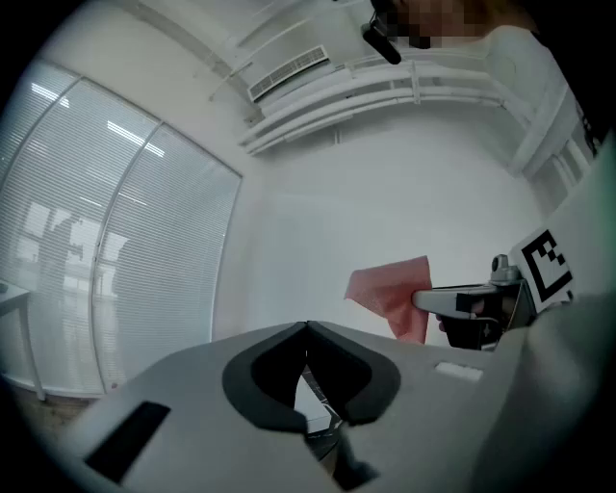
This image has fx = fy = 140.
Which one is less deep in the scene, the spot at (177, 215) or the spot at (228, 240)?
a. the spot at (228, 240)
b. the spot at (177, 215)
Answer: b
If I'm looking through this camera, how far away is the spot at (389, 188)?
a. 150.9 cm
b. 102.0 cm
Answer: b
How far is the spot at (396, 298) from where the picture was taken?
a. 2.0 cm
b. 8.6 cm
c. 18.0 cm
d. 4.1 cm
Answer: c
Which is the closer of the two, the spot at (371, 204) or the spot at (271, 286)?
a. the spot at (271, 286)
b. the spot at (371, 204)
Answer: b
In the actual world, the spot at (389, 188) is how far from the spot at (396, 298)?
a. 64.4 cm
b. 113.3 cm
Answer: b
